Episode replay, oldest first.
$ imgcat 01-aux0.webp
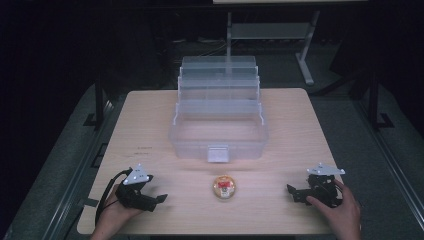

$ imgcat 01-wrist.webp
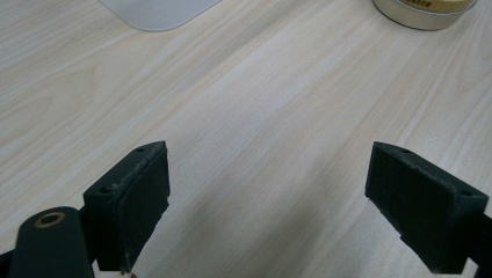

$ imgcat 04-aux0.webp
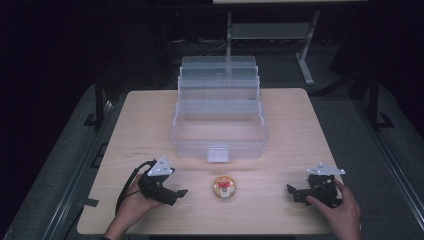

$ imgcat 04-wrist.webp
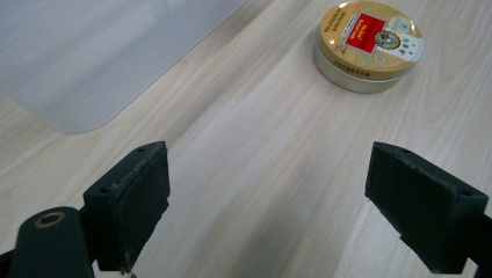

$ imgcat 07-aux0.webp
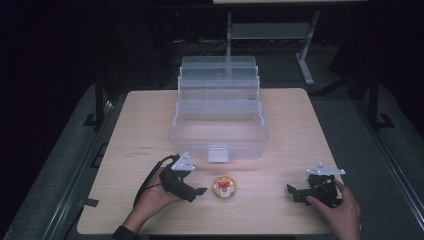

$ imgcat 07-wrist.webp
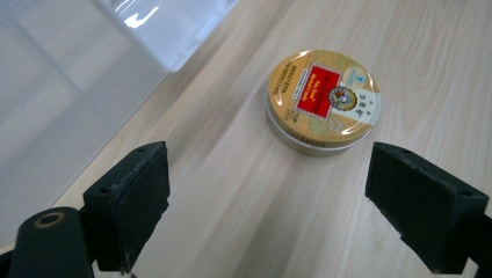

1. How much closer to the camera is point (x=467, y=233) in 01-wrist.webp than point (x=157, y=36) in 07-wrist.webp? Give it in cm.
5.5 cm
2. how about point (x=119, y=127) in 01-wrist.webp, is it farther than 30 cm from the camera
no
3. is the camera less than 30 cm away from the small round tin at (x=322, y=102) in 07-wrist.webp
yes
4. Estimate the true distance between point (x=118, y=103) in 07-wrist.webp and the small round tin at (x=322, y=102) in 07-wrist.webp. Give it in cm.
13.8 cm
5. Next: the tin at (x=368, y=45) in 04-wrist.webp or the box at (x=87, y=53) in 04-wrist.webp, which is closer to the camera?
the tin
